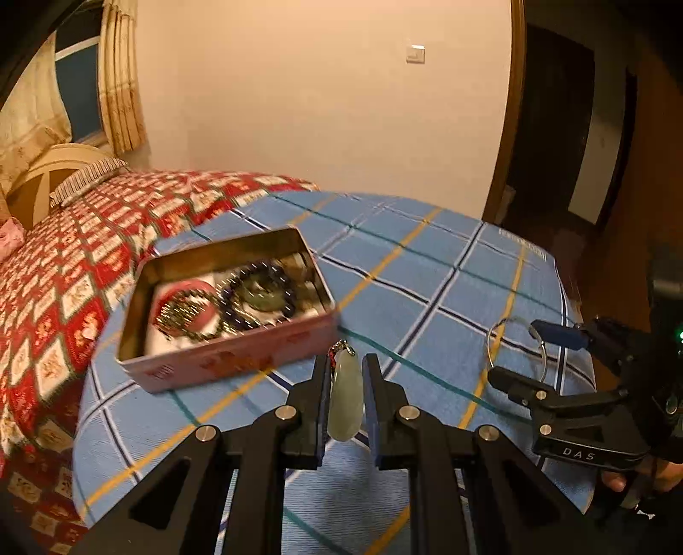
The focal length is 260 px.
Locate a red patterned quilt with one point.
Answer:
(86, 239)

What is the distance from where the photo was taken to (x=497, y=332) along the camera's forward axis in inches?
9.17

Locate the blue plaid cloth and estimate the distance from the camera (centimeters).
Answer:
(427, 272), 30.1 centimeters

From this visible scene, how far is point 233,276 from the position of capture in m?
0.254

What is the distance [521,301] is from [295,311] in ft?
0.826

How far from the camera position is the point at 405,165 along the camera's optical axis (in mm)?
1180

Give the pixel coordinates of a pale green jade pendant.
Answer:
(343,399)

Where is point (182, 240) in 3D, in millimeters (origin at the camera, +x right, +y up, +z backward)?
(-238, 79, -328)

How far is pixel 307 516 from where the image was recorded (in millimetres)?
122

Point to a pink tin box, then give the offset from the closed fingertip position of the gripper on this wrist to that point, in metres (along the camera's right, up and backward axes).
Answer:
[229, 358], offset (-0.089, -0.015, -0.057)

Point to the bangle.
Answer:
(516, 351)

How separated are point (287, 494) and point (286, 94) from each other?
1.675 metres

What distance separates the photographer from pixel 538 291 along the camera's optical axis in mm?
263

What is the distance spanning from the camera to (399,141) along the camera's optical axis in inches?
43.71

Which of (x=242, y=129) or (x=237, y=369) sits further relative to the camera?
(x=242, y=129)

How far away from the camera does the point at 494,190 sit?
40.81 inches

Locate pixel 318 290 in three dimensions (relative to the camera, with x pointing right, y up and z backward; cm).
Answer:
(-2.5, 0.4, -25.6)

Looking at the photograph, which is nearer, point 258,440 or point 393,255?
point 258,440

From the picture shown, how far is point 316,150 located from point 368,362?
150.8cm

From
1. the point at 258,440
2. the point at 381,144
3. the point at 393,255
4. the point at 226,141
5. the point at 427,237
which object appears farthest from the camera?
the point at 226,141

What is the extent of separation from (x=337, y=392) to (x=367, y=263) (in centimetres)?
22.0

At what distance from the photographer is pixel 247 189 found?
521mm
